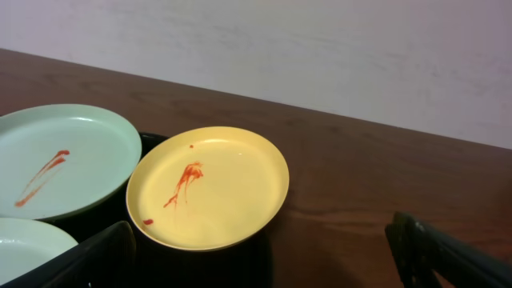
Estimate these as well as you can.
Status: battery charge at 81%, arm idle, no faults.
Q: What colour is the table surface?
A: The table surface is dark brown.
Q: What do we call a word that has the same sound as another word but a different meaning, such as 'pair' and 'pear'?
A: It is called a homophone.
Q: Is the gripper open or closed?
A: Open
Q: The blue plate at (65, 156) - right of the hand or not?
A: No.
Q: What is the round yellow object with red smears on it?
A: A plate
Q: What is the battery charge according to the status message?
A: The battery charge is 81%.
